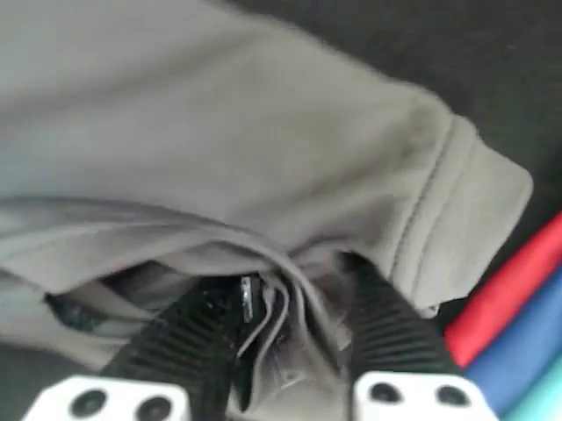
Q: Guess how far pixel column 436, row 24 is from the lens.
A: Roughly 12.8 cm.
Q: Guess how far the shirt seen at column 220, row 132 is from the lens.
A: Roughly 13.3 cm.
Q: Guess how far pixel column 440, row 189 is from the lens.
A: Roughly 13.6 cm.
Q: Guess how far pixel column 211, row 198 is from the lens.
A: Roughly 13.6 cm.
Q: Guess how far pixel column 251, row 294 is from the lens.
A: Roughly 13.2 cm.
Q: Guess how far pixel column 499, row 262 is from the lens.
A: Roughly 14.9 cm.
